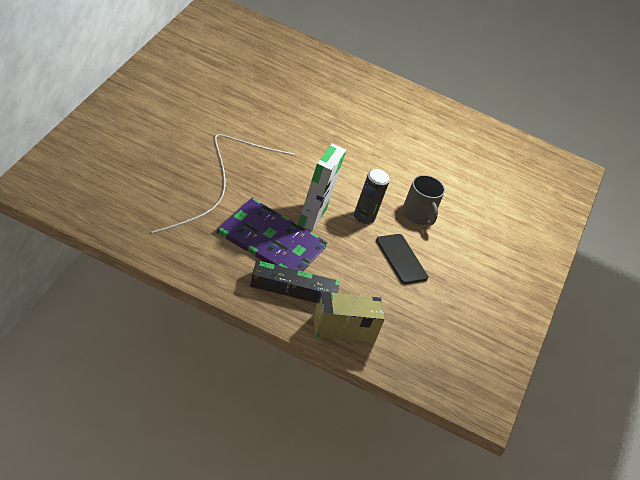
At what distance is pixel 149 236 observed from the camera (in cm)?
246.9

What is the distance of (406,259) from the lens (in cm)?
260.3

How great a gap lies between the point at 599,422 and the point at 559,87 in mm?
1674

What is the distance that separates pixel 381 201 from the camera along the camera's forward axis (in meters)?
2.630

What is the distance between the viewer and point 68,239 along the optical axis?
7.936 feet

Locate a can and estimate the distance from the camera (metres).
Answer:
[371,196], 2.605 metres

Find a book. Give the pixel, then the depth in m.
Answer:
(271, 236), 2.541 m

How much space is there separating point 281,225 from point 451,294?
41.8 centimetres

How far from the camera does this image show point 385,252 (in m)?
2.603

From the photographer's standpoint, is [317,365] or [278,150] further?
[278,150]

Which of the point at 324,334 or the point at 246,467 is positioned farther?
the point at 246,467

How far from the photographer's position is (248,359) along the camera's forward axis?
3096 millimetres

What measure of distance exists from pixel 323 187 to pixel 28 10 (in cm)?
73.0

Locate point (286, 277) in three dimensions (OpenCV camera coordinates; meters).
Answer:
(-0.072, 0.081, 2.426)

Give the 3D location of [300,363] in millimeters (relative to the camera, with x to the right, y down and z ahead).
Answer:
(-54, 342, 3131)

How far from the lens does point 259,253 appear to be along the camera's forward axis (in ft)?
8.180

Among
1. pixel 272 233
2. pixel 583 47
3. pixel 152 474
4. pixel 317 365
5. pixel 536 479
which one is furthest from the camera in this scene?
pixel 583 47

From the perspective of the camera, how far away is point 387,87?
10.147ft

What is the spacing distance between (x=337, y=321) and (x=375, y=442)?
757 mm
